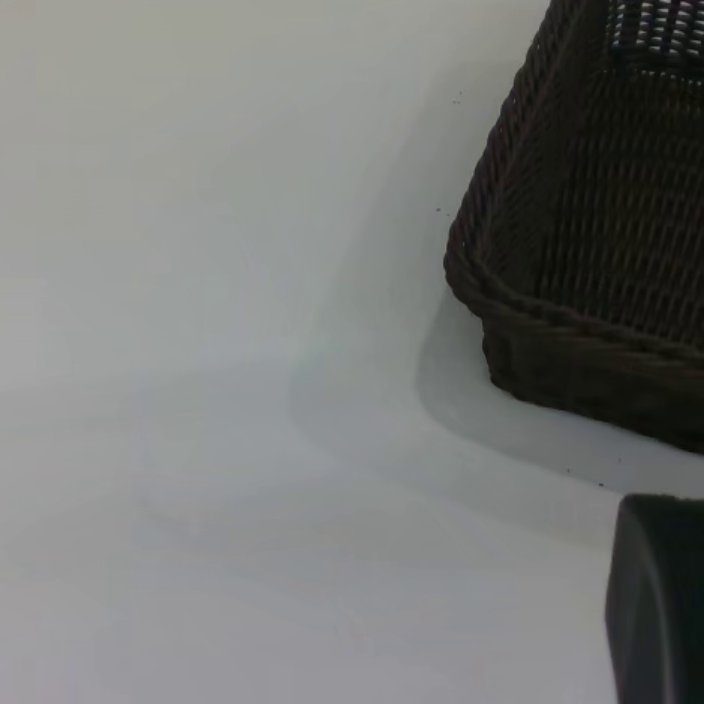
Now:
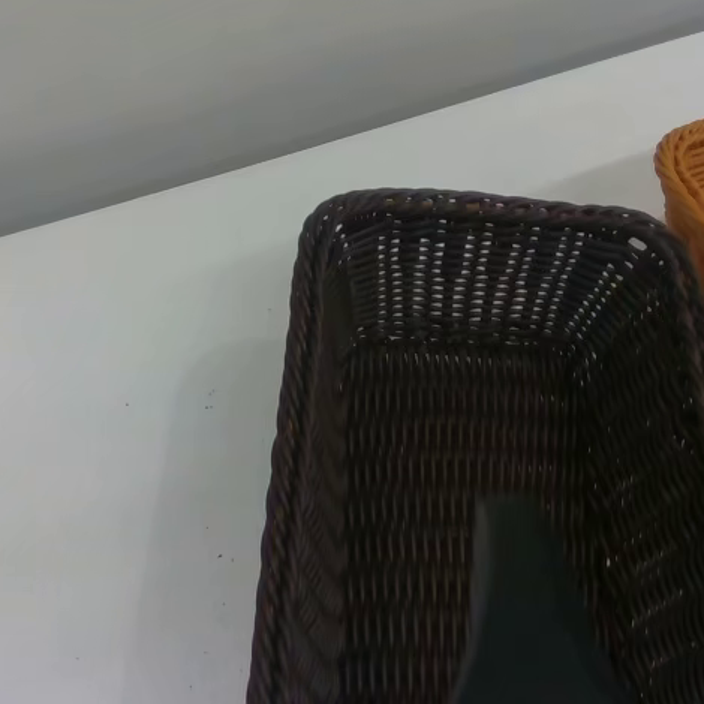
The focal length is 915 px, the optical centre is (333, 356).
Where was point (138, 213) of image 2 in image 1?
out of view
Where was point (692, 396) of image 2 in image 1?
out of view
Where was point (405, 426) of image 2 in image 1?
[635, 142]
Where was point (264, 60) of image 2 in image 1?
out of view
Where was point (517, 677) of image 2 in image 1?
on the gripper
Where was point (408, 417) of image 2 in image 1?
[640, 135]
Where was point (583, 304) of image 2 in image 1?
out of view
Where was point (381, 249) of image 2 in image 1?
out of view
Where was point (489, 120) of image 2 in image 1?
out of view
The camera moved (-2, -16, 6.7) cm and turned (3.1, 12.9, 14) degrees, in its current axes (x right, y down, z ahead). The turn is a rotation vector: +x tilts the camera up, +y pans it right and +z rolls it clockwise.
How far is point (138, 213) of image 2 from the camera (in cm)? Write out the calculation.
In image 1: out of view, so can't triangulate
Estimated depth ≈ 61.2 cm
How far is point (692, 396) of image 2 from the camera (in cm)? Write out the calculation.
In image 1: out of view, so can't triangulate
Estimated depth ≈ 42.7 cm
